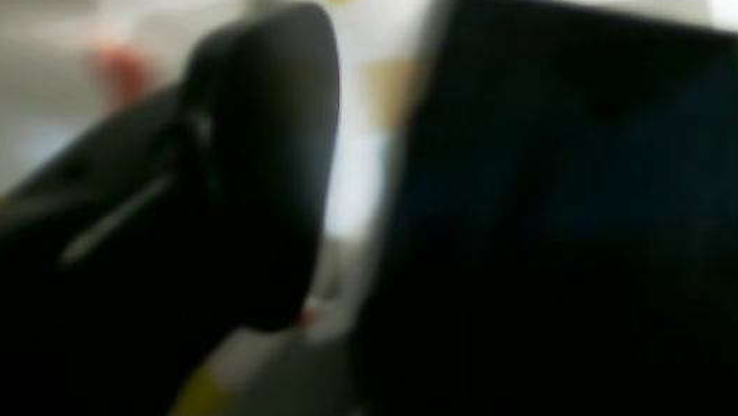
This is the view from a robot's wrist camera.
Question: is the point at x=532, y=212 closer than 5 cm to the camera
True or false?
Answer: False.

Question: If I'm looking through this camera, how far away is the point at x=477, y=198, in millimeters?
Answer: 114 mm.

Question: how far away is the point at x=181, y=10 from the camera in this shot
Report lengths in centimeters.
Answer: 11.6 cm.

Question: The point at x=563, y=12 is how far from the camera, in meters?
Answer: 0.114 m.

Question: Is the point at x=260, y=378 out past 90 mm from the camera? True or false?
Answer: True.

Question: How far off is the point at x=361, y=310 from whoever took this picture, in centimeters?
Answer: 12.1 cm.

